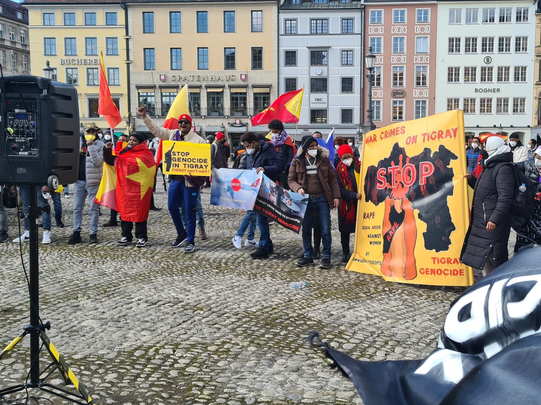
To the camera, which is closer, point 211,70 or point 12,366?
point 12,366

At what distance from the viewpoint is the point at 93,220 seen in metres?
9.57

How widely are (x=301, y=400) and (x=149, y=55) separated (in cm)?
5049

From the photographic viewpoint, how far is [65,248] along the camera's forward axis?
892 cm

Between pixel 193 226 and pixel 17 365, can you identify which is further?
pixel 193 226

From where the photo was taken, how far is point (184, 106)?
10867 mm

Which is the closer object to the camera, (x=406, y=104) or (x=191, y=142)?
(x=191, y=142)

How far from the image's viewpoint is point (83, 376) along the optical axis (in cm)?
383

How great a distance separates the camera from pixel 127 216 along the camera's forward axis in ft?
30.1

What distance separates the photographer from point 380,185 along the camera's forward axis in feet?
23.8

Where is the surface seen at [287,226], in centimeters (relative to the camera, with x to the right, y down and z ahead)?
(24, 35, 814)

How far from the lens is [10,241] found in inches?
378

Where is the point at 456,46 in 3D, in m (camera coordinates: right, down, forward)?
(16.23, -13.59, 49.82)

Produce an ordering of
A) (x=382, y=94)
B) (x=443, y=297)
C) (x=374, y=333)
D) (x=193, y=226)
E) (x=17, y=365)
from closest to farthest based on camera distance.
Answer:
(x=17, y=365)
(x=374, y=333)
(x=443, y=297)
(x=193, y=226)
(x=382, y=94)

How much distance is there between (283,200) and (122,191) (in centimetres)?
277

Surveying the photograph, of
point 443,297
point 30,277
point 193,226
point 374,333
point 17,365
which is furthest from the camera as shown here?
point 193,226

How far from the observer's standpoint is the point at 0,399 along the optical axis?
352 centimetres

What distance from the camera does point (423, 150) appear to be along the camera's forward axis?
21.8 feet

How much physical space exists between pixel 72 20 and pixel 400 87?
30120 mm

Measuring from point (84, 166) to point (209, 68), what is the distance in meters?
41.8

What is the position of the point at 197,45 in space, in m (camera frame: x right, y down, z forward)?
(-6.45, -13.95, 50.47)

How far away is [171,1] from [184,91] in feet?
140

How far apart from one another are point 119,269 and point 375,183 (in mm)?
3511
